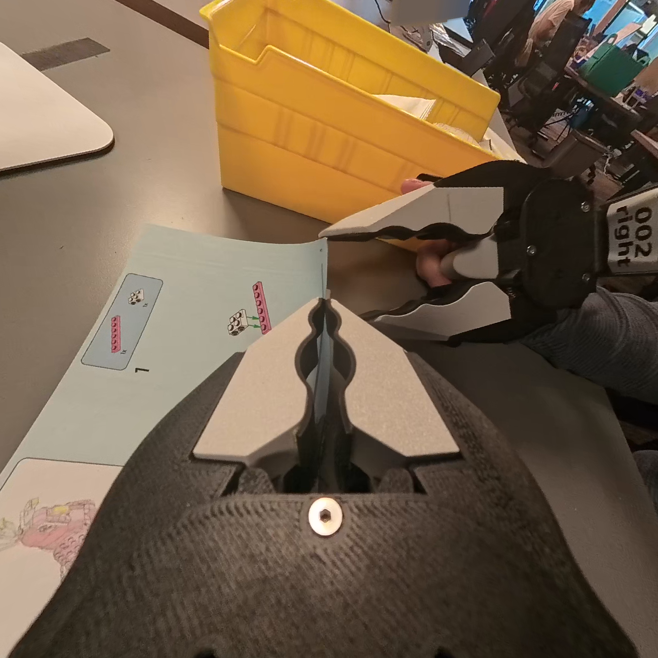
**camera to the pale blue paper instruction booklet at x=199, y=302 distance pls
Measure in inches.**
6.7 in

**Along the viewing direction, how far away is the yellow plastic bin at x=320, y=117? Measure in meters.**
0.180 m

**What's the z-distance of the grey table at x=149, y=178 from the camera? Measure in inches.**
8.3 in

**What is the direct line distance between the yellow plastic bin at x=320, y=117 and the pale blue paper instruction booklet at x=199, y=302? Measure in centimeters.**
14.3 cm

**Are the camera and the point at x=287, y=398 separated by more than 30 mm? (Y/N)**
Y

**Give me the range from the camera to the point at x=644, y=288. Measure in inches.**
63.0 in

